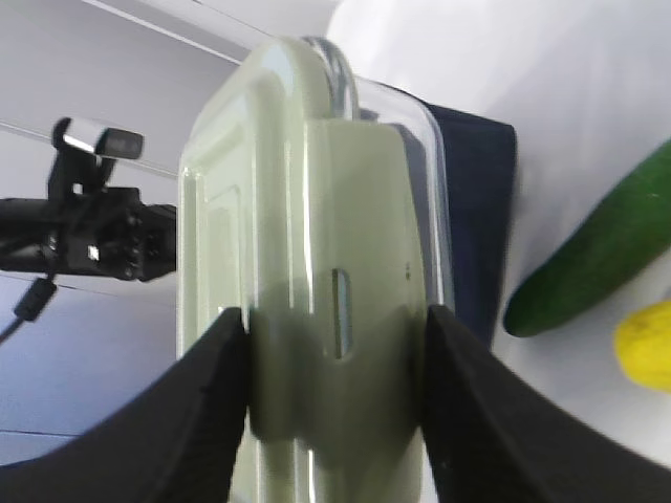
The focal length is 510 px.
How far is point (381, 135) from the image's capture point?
107 millimetres

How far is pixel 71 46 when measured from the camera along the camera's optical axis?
3.915 ft

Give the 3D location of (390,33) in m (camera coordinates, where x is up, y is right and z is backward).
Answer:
(0.278, 0.073, -0.718)

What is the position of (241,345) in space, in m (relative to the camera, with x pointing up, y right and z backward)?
(-0.022, -0.019, -0.101)

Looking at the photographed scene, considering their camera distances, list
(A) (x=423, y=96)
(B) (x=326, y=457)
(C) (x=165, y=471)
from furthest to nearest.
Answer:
(A) (x=423, y=96) → (B) (x=326, y=457) → (C) (x=165, y=471)

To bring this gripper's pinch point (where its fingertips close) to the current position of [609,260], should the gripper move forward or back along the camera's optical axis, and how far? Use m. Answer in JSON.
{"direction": "forward", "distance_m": 0.182}

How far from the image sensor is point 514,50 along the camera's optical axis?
479 millimetres

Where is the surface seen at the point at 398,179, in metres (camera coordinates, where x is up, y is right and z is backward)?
(0.011, 0.013, -0.108)

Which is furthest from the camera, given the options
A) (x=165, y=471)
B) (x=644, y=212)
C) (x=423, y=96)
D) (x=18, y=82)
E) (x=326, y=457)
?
(x=18, y=82)

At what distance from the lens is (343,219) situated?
0.325 ft

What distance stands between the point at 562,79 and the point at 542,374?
0.765 feet

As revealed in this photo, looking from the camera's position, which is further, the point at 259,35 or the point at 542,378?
the point at 259,35

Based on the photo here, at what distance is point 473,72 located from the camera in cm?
52.5

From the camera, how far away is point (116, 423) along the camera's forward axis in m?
0.07

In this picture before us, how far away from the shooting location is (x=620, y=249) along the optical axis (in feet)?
0.98

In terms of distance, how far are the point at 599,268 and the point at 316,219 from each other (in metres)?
0.26

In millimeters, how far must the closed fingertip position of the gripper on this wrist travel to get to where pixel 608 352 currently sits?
270

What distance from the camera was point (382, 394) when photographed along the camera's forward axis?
10.0 centimetres

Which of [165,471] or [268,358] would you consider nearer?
[165,471]

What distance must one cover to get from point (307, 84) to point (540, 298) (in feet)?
0.91

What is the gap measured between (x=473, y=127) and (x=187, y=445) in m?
0.37

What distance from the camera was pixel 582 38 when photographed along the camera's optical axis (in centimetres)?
41.1

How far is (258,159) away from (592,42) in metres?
0.39

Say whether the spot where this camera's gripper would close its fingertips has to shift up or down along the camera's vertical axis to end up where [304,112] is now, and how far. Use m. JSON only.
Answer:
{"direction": "up", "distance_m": 0.050}

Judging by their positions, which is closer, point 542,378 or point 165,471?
point 165,471

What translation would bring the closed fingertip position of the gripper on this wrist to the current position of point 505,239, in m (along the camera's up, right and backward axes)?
(0.020, 0.137, -0.295)

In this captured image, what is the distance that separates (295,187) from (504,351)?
338 millimetres
